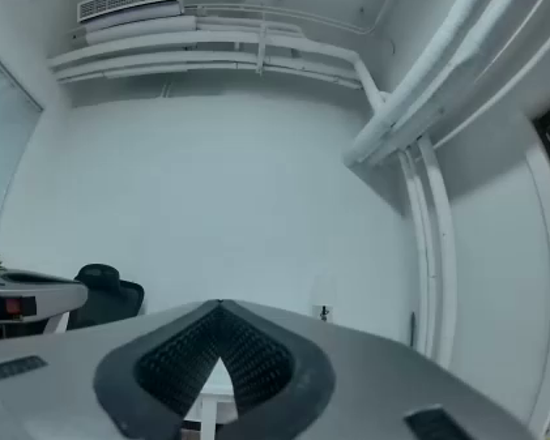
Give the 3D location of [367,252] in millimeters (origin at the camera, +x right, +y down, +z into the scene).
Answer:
(665, 236, 1418)

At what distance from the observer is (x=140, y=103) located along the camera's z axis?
4.243ft

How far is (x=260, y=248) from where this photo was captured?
1.252 meters

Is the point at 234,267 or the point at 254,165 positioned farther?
the point at 254,165

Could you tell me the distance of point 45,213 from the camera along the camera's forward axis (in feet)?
2.933

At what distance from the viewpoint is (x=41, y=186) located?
2.992ft

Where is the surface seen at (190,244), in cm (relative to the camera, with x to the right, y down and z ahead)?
(-52.2, 16.5, 115.3)

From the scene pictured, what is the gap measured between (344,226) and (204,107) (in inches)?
56.81

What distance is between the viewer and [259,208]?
131.0cm

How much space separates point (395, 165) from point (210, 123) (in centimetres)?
160.9

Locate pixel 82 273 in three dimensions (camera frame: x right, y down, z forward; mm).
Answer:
(-1055, 348, 775)

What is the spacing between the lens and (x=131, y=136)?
1211mm

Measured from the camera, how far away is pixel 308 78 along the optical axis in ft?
5.716

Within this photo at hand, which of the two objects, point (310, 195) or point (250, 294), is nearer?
point (250, 294)

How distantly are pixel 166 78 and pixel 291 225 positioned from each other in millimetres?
1785

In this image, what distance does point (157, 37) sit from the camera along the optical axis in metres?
0.893

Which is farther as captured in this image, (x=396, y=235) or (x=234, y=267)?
(x=396, y=235)

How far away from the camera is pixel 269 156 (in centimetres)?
142.1

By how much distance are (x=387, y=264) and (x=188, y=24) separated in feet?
7.379

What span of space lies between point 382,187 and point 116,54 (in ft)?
8.081

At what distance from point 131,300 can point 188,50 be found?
1831 millimetres
